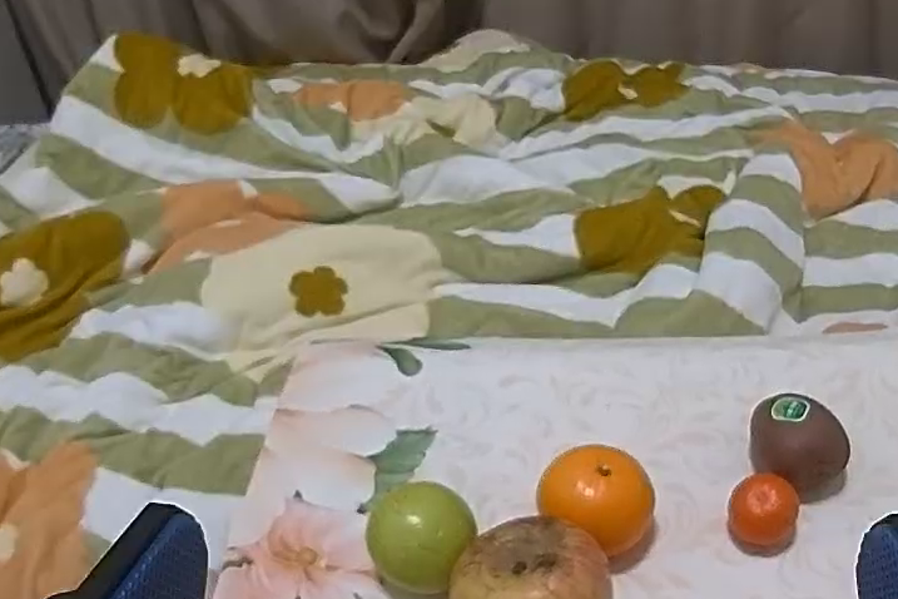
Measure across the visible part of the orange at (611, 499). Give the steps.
Actual span ≈ 5.7 cm
Edges: (551, 462), (650, 524)
Apparent span = √((650 − 551)² + (524 − 462)²) = 117 px
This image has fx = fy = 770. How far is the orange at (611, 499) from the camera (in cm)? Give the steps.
Distance from the camera = focal length × actual span / apparent span = 770 × 5.7 / 117 = 37.5 cm
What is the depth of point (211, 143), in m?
1.04
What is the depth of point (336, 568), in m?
0.37
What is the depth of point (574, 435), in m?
0.45
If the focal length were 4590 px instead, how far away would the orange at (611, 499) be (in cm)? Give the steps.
Distance from the camera = focal length × actual span / apparent span = 4590 × 5.7 / 117 = 223.6 cm
